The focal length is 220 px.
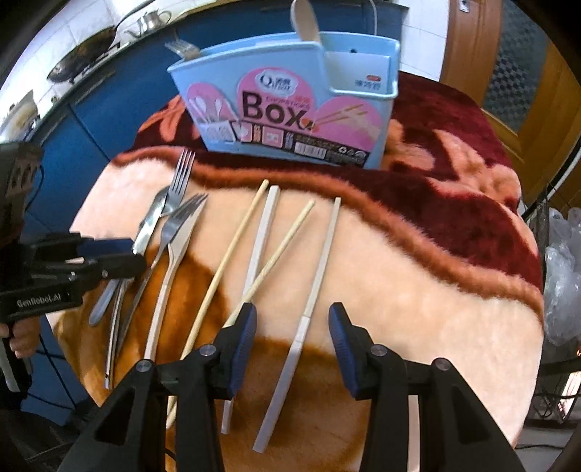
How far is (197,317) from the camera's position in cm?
13.2

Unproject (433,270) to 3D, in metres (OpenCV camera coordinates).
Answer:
(0.096, 0.012, 0.128)

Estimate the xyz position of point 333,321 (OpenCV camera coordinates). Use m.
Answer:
(0.022, 0.035, 0.108)

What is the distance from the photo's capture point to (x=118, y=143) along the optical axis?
50.2 centimetres

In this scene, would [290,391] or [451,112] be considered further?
[451,112]

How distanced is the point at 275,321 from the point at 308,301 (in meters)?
0.02

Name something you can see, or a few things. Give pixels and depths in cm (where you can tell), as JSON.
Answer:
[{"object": "wooden door", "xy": [526, 73]}, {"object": "white chopstick", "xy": [323, 262], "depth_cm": 14.1}, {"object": "pale spoon", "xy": [307, 21]}, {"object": "bamboo chopstick", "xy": [283, 247], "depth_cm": 14.7}, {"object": "fork", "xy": [181, 49]}]

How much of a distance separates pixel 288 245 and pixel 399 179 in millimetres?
107

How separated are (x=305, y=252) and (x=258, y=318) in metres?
0.05

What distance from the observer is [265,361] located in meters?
0.12

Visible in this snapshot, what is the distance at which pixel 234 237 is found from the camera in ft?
0.51

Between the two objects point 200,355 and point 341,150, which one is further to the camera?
point 341,150

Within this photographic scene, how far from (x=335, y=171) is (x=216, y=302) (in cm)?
13.7

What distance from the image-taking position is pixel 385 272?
13.3 centimetres

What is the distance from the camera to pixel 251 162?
7.59 inches

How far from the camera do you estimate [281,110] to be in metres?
0.14

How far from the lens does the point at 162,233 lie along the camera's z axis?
0.16m

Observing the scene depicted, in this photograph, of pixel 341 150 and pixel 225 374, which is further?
pixel 341 150
